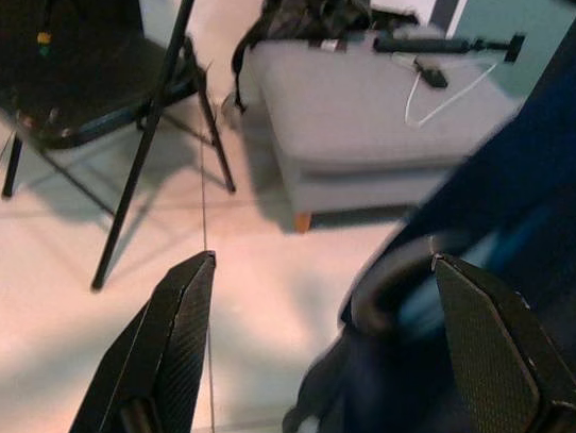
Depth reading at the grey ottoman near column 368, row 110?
The camera is 0.816 m from the grey ottoman near column 368, row 110.
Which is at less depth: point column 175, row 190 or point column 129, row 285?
I'd say point column 129, row 285.
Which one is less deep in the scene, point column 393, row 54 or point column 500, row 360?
Point column 500, row 360 is closer to the camera.
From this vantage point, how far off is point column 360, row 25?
Point column 360, row 25 sits about 0.940 m away.
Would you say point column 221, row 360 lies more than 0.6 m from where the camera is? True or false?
True.
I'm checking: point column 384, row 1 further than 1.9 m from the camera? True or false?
False.
